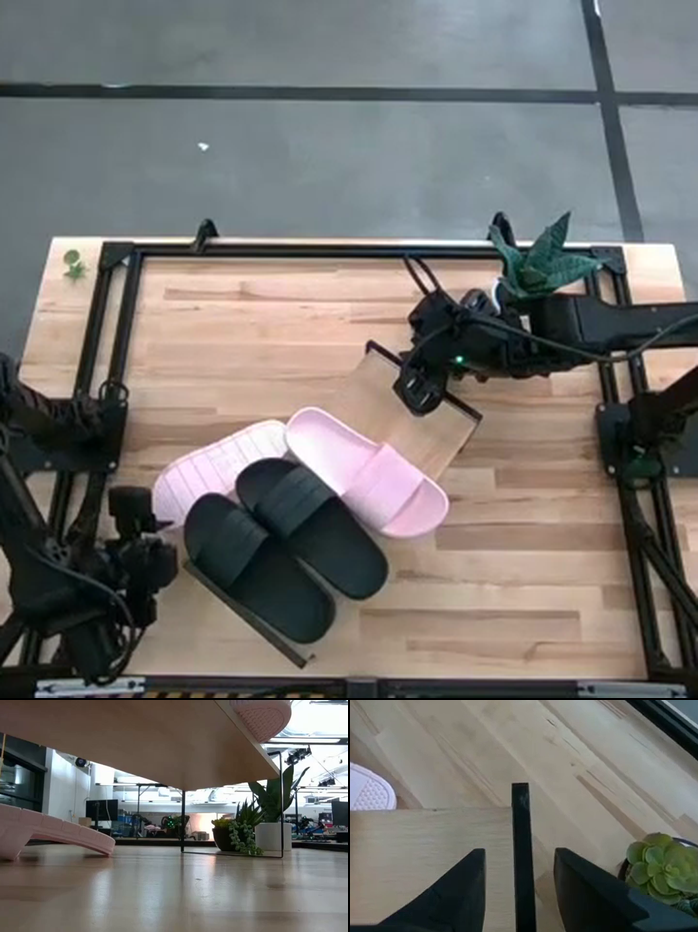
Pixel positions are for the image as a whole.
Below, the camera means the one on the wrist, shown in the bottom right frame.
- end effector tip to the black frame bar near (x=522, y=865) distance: 7.1 cm.
